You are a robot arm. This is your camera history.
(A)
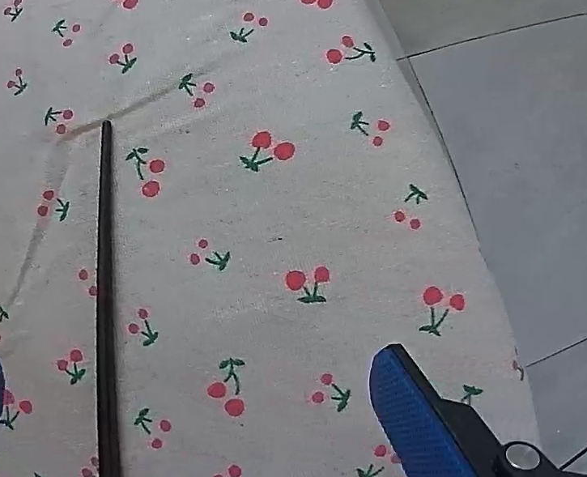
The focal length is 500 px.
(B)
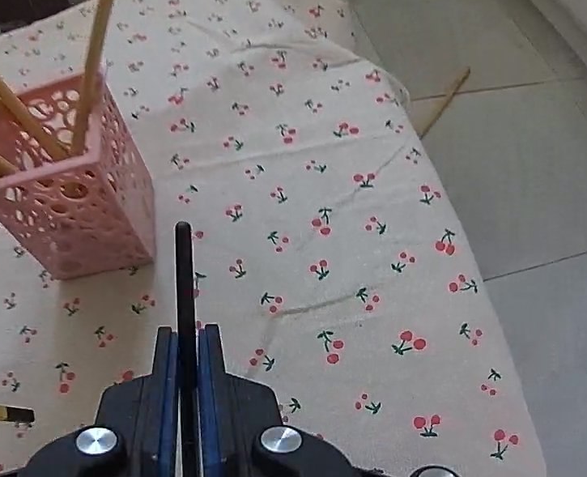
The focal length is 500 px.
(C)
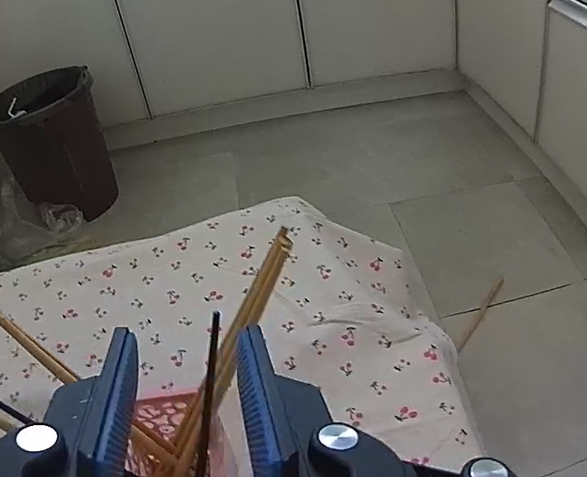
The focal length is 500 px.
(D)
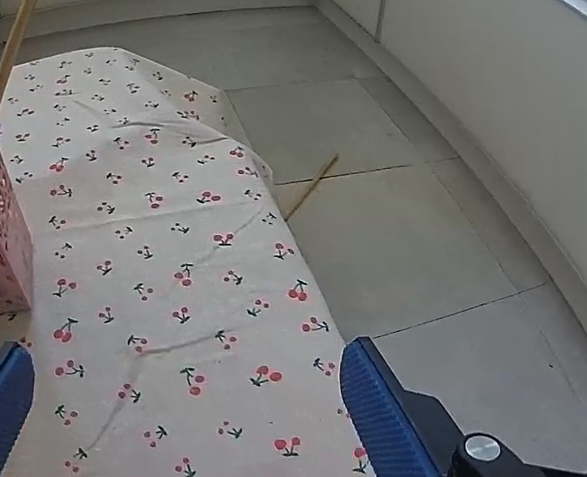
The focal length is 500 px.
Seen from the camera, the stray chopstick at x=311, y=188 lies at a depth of 31.2 in.
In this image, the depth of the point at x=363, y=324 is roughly 25.0 in.
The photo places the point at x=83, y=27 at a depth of 44.4 in.
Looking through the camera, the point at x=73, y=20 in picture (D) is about 43.3 in away.
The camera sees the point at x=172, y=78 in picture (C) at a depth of 44.7 in.
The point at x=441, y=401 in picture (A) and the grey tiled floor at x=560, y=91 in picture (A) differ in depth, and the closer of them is the point at x=441, y=401 in picture (A).
